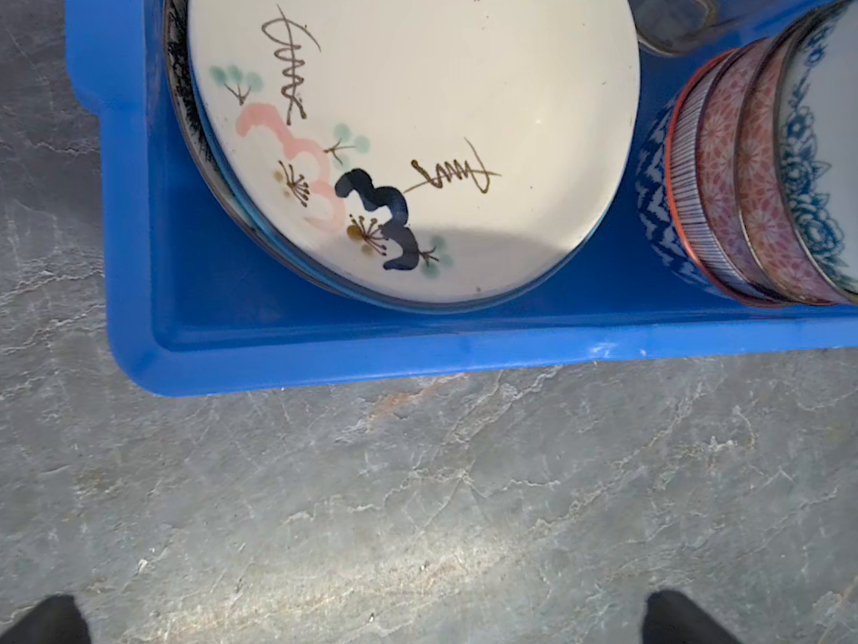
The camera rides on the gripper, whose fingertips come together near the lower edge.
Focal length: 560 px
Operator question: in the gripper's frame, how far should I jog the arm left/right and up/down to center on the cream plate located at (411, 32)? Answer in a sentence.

The gripper should go 2.9 cm to the right and 7.8 cm up.

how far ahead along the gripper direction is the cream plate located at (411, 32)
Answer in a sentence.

The along-axis distance from the fingertips to the cream plate located at (411, 32) works out to 21.1 cm.

